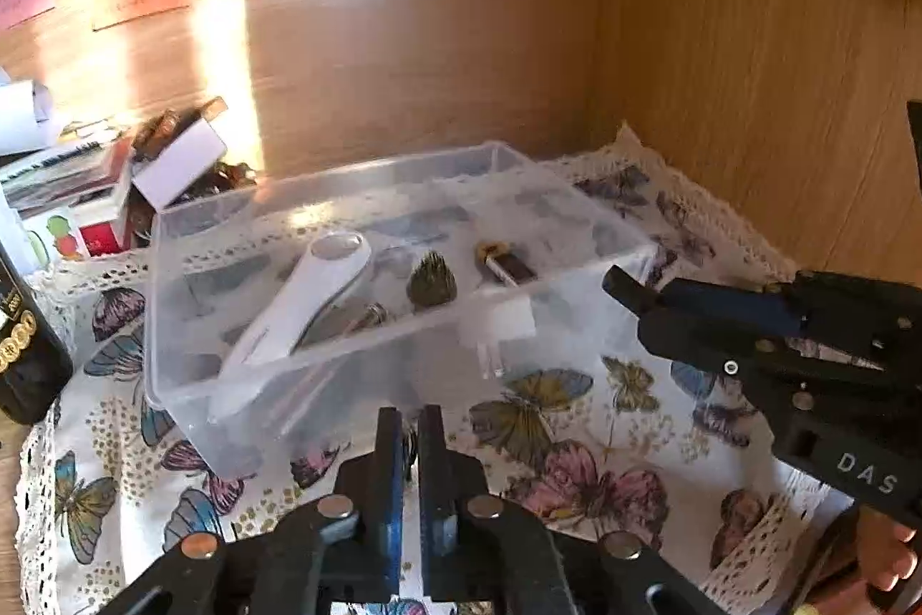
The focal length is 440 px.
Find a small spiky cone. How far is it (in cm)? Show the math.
Location: (432, 281)
Endpoints: (407, 294), (450, 271)
Span in the image = sqrt((450 - 407)^2 + (294 - 271)^2) = 49 px
True span ≈ 3.1 cm
Distance = focal length * true span / span in the image = 440 * 3.1 / 49 = 27.8 cm
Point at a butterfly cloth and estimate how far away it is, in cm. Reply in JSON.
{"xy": [555, 462], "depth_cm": 19.9}
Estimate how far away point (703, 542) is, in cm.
15.7
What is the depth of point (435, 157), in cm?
30.3
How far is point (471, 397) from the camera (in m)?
0.225
